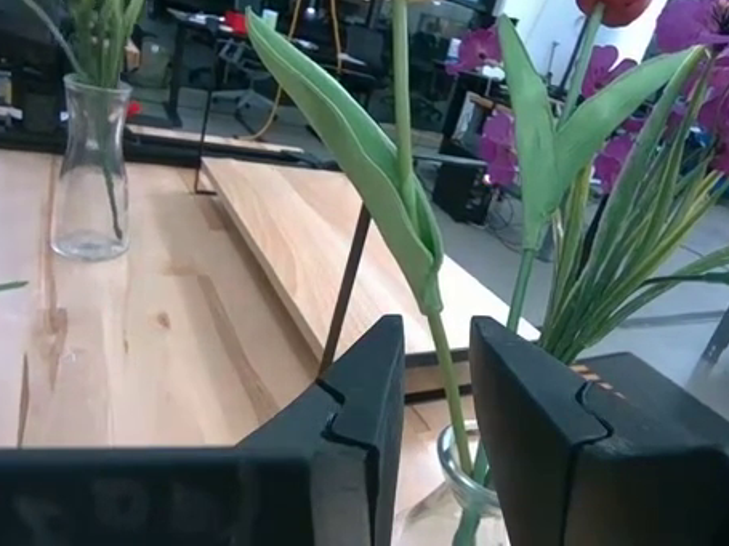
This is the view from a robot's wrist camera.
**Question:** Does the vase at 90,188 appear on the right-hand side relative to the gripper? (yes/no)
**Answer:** no

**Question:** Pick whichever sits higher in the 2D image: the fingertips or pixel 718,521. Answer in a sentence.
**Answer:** The fingertips are higher in the 2D image.

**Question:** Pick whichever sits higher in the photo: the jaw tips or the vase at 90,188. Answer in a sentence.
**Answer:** The vase at 90,188 is higher in the photo.

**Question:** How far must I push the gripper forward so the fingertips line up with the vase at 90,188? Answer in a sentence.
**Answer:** Only counting the approach direction, the vase at 90,188 is forward of the fingertip plane by 30.7 centimetres.

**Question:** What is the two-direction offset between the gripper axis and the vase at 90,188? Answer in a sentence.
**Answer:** The sideways and vertical offset from the gripper's axis to the vase at 90,188 is 25.7 centimetres left and 4.0 centimetres down.

